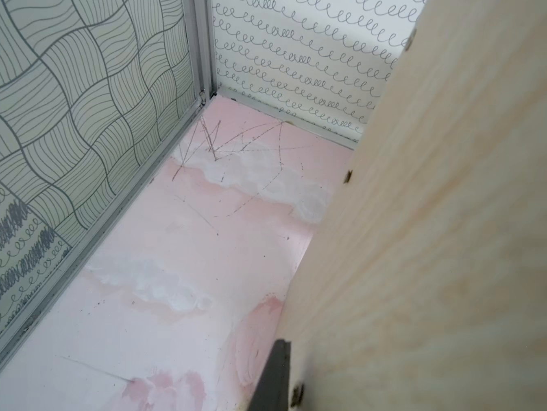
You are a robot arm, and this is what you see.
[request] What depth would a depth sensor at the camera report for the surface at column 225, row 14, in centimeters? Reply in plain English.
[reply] The camera is separated from the surface at column 225, row 14 by 43.7cm.
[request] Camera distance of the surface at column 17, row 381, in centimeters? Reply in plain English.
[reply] The estimated depth of the surface at column 17, row 381 from the camera is 29.7cm.
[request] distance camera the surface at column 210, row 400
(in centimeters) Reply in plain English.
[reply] The surface at column 210, row 400 lies at roughly 29.5cm from the camera.
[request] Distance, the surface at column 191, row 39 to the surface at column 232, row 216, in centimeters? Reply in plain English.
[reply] Between the surface at column 191, row 39 and the surface at column 232, row 216, the distance is 28.3cm.
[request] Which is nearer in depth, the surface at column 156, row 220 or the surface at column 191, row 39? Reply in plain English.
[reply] Comparing the surface at column 156, row 220 with the surface at column 191, row 39, the nearer to the camera is the surface at column 156, row 220.
